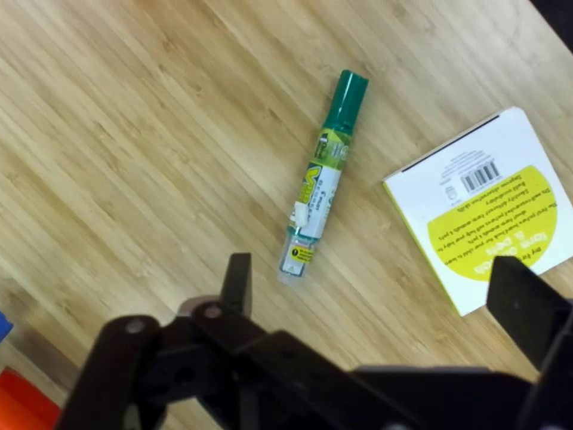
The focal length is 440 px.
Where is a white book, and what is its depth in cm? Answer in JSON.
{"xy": [482, 172], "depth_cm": 26.5}
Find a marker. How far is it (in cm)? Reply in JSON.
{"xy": [320, 179], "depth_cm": 26.0}
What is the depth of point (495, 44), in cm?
26.8
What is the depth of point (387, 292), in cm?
29.1
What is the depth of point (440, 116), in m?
0.28
